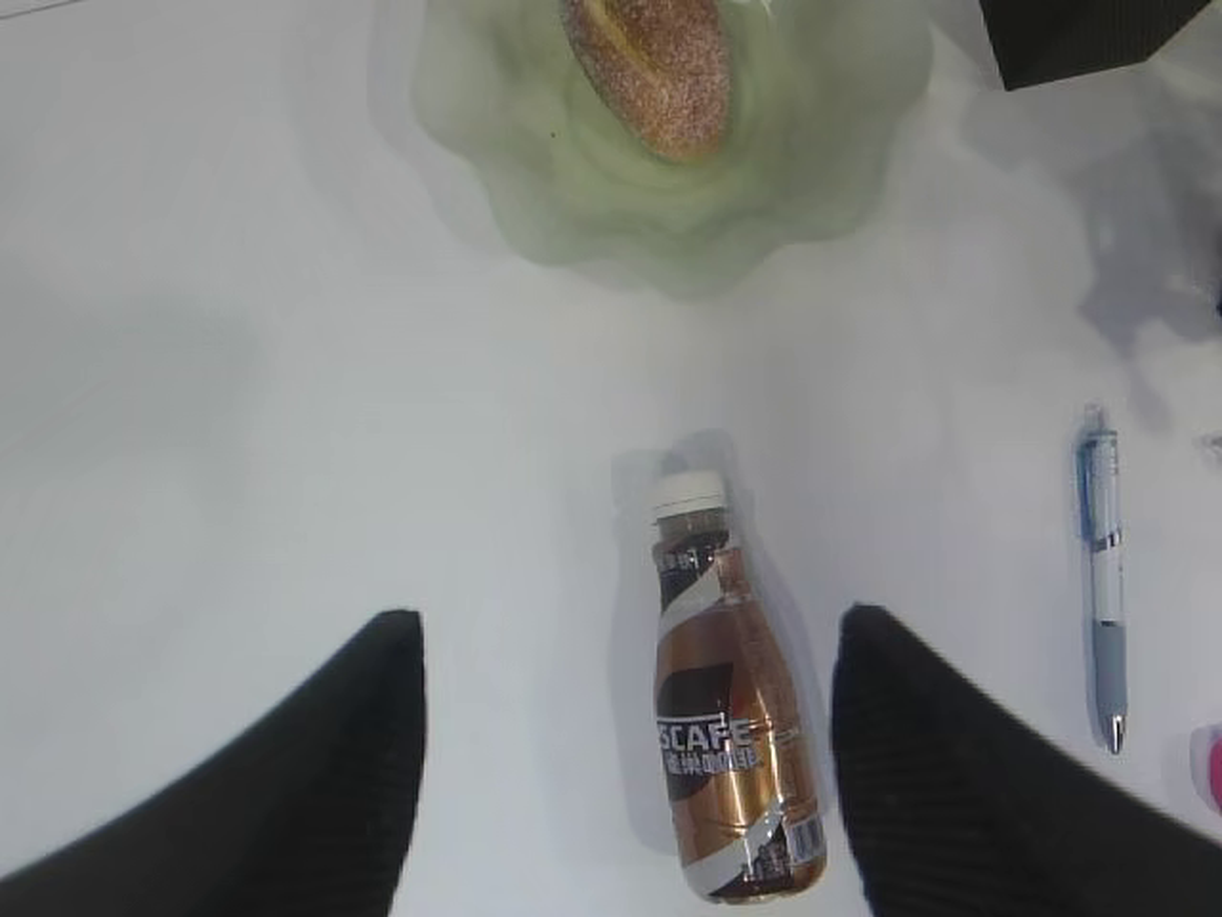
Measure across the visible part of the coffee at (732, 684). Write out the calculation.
True size ≈ 5.6 cm
Endpoints: (654, 697), (792, 675)
Size in pixels = √((792 - 654)² + (697 - 675)²) = 140 px
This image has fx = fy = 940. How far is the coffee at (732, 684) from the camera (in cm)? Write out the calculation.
Depth = focal length · true size / size in pixels = 940 · 5.6 / 140 = 37.6 cm
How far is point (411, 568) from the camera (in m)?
0.42
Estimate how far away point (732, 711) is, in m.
0.36
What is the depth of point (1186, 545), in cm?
42.4
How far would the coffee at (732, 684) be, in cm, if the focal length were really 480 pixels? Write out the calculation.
Depth = focal length · true size / size in pixels = 480 · 5.6 / 140 = 19.2 cm
